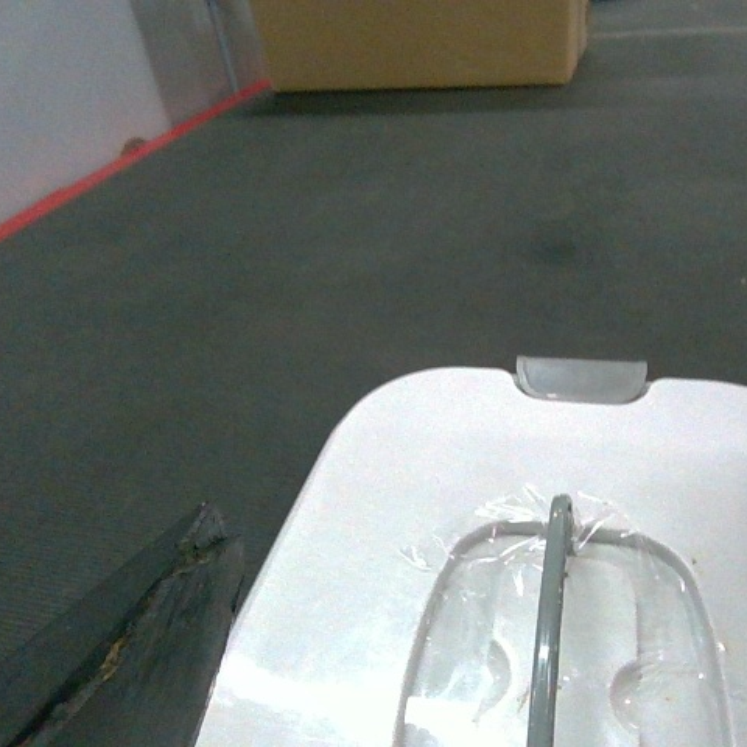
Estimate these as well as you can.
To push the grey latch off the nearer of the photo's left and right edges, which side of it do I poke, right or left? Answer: left
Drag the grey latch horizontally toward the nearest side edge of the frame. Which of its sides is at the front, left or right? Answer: right
